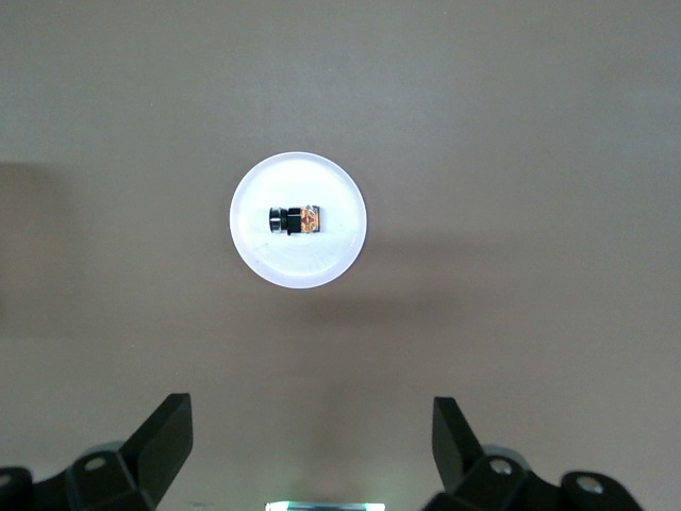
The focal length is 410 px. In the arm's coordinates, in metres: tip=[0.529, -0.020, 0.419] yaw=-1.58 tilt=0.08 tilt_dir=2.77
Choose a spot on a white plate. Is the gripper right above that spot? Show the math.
White plate: pixel (292, 180)
Where the gripper would land: (341, 242)
Gap right in the picture ~ -0.065 m
Gap up in the picture ~ 0.085 m
Picture right, in the arm's axes = (cos(yaw), sin(yaw)) = (cos(-1.58), sin(-1.58)) = (-0.009, -1.000)
Picture up, in the arm's axes = (-sin(yaw), cos(yaw)) = (1.000, -0.009)
Move = gap right * picture right + gap up * picture up = -0.065 * (-0.009, -1.000) + 0.085 * (1.000, -0.009) = (0.086, 0.064) m
Target = tip + move = (0.529, -0.020) + (0.086, 0.064) = (0.615, 0.044) m
Distance to move = sqrt(0.086**2 + 0.064**2) = 0.107 m
Lined up (within 0.02 m)? 0.107 >= 0.02, so no
